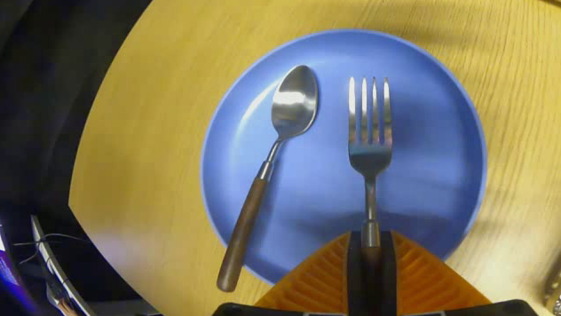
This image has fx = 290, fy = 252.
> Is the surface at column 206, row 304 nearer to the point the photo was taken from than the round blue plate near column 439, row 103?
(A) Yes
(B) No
(B) No
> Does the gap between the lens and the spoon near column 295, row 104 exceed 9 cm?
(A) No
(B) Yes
(B) Yes
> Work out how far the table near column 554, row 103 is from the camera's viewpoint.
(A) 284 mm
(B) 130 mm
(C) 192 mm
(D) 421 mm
(B) 130 mm
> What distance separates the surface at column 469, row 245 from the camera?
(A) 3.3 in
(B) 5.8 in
(B) 5.8 in
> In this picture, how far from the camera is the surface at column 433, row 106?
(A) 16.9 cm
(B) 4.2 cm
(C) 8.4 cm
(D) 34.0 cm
(A) 16.9 cm
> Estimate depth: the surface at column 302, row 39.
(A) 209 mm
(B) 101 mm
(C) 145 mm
(A) 209 mm
